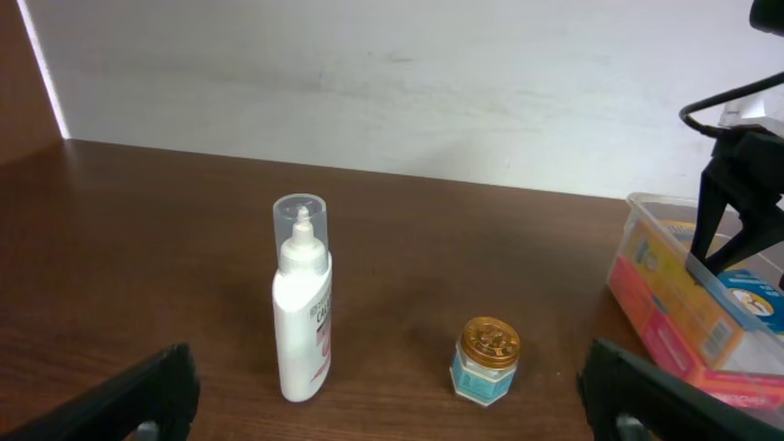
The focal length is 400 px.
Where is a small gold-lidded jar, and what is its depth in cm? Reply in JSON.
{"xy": [483, 368], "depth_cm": 26.3}
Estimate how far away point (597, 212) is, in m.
0.580
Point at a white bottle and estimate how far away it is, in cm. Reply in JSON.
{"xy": [303, 276], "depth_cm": 22.6}
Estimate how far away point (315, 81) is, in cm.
57.8
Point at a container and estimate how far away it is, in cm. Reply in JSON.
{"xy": [712, 343], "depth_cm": 27.8}
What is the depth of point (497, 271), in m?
0.427
